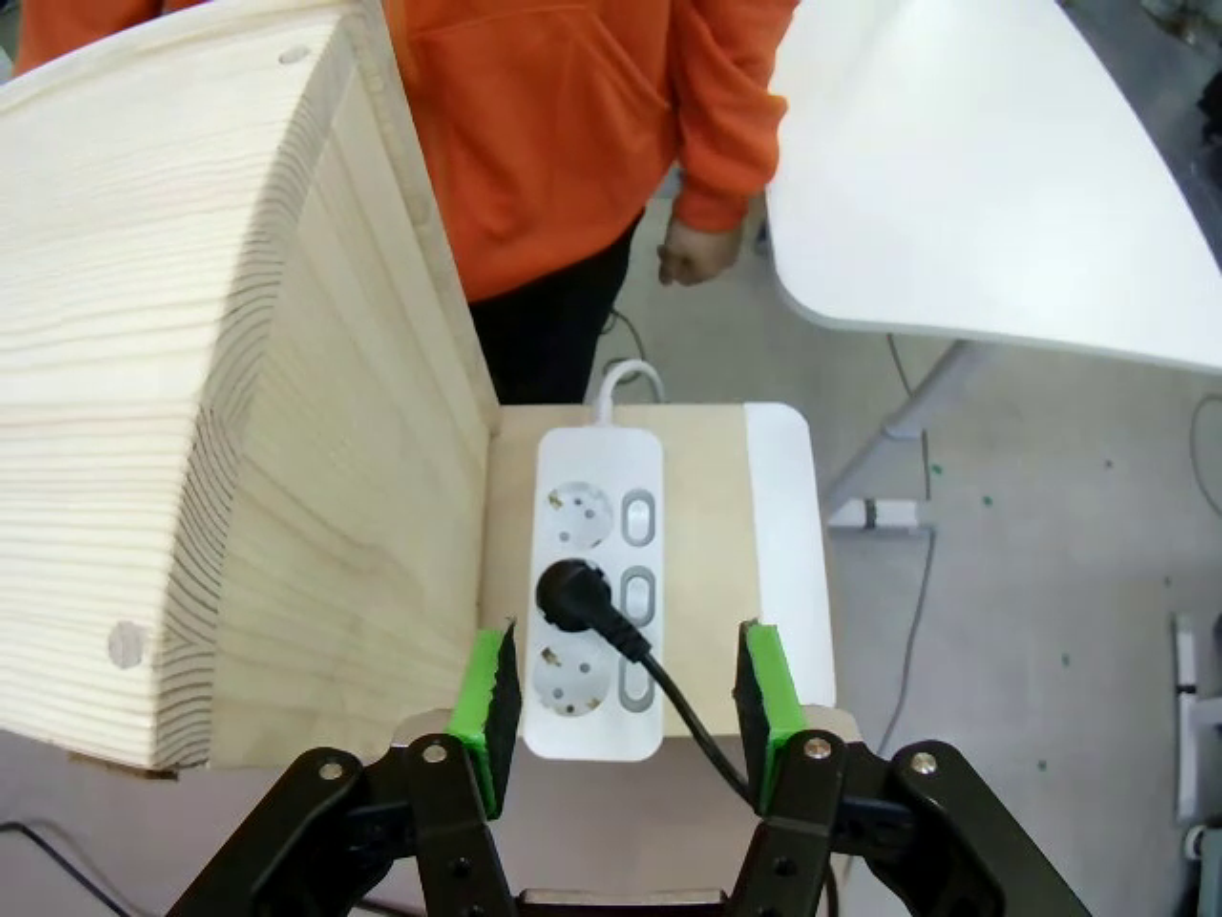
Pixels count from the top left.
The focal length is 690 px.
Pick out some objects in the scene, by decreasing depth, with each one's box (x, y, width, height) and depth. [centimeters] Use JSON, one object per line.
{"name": "white table", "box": [768, 0, 454, 514], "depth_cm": 60.6}
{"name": "white power strip", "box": [523, 426, 141, 334], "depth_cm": 37.1}
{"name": "black power plug", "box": [535, 558, 116, 105], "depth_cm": 30.7}
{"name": "wooden box", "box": [0, 0, 760, 770], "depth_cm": 13.3}

